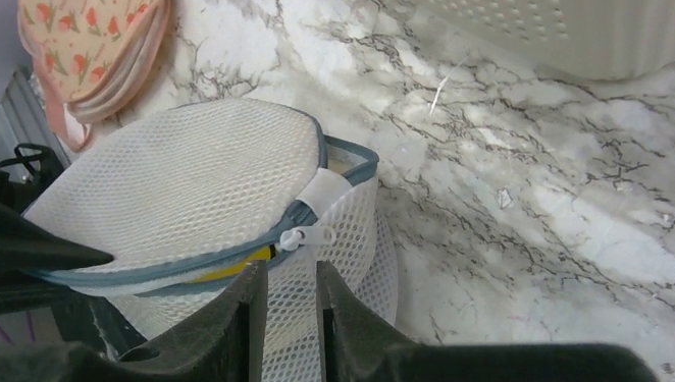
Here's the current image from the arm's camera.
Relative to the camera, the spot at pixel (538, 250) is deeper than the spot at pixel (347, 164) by 3 cm.
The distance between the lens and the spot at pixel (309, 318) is 18 cm.
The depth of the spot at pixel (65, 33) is 52 cm.
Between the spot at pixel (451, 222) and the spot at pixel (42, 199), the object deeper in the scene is the spot at pixel (451, 222).
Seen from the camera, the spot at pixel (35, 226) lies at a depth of 18 cm.
